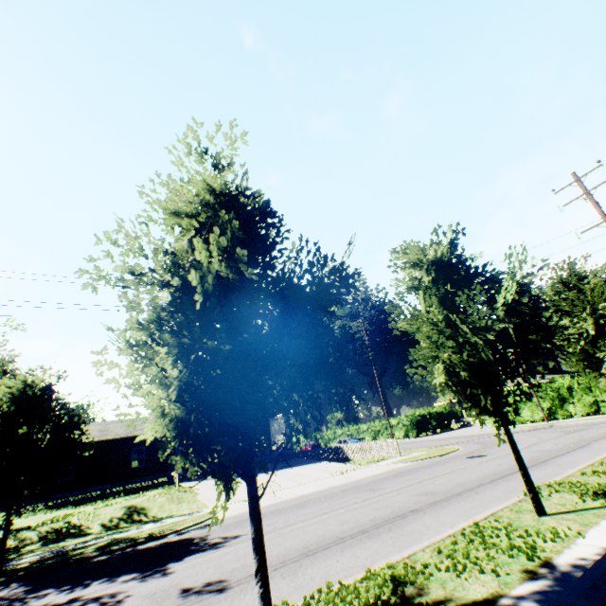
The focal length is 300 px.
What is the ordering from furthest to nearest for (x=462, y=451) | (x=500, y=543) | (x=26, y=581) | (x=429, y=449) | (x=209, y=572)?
1. (x=429, y=449)
2. (x=462, y=451)
3. (x=26, y=581)
4. (x=209, y=572)
5. (x=500, y=543)

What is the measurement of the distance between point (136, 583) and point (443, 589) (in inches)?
264

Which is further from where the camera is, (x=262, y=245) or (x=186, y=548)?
(x=186, y=548)

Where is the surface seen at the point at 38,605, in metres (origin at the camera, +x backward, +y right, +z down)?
(-6.64, -5.80, 6.63)

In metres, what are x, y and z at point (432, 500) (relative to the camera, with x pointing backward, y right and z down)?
(-9.16, 3.91, 5.97)

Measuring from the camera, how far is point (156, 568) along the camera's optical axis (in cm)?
763

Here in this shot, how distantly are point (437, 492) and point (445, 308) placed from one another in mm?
6415

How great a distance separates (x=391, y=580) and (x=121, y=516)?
638 inches

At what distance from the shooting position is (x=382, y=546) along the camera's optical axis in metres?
6.42

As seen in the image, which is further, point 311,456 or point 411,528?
point 311,456

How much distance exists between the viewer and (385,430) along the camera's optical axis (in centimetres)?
4303

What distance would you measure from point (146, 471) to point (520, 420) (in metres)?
34.7

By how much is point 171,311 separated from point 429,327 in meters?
5.82

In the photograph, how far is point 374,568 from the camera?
5.12m

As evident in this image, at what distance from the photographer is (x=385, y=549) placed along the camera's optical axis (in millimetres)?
6242

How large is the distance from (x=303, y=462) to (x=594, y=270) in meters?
22.2

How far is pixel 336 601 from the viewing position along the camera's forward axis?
14.2 ft

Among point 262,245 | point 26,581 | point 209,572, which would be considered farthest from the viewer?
point 26,581

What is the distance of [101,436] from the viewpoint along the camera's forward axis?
83.6ft

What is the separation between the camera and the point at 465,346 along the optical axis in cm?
763

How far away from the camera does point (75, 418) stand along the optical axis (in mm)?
11047

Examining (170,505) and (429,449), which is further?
(429,449)

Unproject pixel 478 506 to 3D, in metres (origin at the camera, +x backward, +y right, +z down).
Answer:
(-7.89, 4.57, 5.29)
